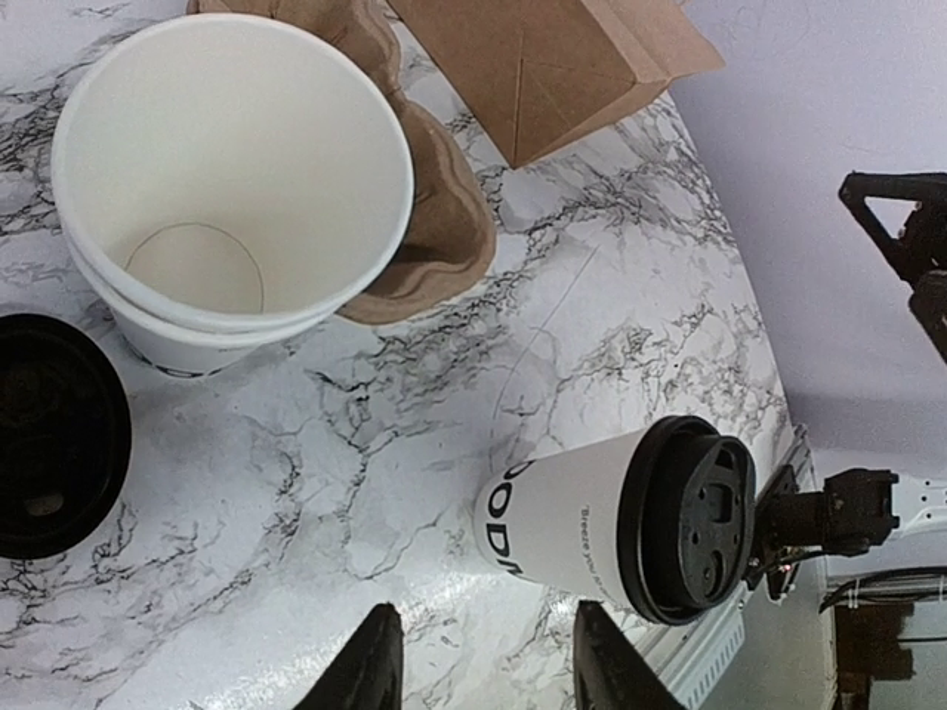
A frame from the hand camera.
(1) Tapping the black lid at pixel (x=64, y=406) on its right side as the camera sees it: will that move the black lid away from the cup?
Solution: Yes
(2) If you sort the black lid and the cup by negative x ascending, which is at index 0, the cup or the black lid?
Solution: The cup
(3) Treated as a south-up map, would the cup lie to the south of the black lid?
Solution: No
